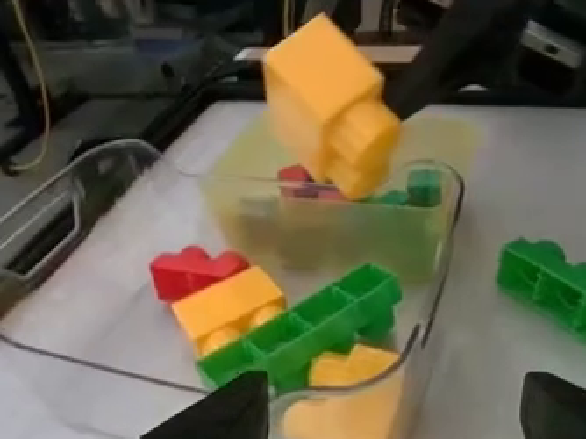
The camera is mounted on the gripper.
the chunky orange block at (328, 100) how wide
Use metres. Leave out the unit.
0.074
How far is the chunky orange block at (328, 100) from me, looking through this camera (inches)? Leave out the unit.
9.6
